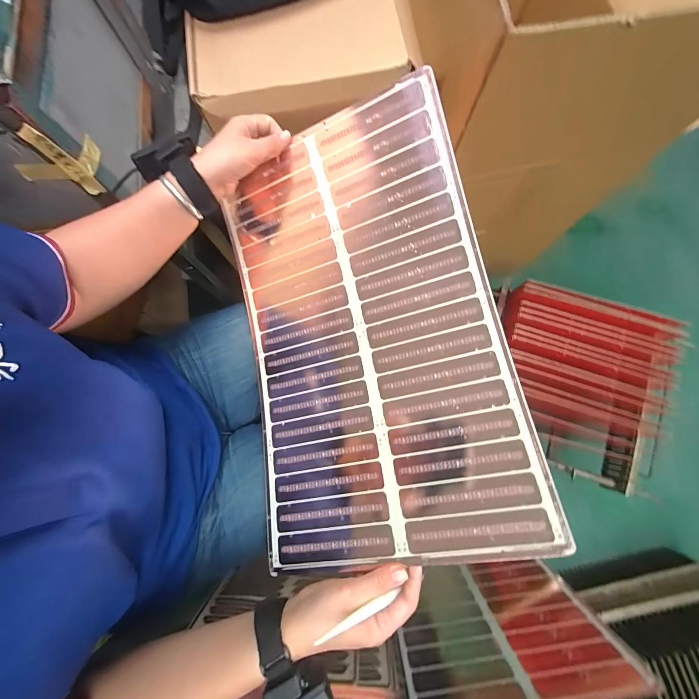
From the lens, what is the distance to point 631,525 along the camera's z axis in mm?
844

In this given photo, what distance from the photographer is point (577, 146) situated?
0.471m

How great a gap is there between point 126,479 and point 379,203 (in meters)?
0.388

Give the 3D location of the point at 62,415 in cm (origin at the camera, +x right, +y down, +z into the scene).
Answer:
(-21.1, 4.9, 23.1)

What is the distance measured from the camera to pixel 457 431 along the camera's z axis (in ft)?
1.097

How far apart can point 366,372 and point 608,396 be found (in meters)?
0.569

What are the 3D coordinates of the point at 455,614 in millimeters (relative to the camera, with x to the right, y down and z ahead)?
(176, 439, 518)

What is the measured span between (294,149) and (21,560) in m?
0.455

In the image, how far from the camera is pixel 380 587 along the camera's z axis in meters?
0.303

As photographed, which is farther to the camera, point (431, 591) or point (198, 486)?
point (431, 591)

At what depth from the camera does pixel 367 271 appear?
0.391m

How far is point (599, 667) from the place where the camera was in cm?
40.6

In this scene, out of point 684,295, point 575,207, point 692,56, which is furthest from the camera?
point 684,295

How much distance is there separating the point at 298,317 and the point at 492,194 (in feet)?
1.406

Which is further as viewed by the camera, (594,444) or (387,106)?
(594,444)

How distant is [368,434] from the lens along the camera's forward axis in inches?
14.35

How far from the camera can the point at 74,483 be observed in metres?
0.227

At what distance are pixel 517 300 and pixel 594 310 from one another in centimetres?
15.7

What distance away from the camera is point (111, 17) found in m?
0.396

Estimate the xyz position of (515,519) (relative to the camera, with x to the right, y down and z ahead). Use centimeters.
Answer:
(16.0, 16.3, 29.8)

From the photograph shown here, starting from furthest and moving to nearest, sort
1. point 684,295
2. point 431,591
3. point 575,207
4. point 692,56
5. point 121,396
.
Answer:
point 684,295
point 575,207
point 431,591
point 692,56
point 121,396

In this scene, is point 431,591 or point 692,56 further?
point 431,591

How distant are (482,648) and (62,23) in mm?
943
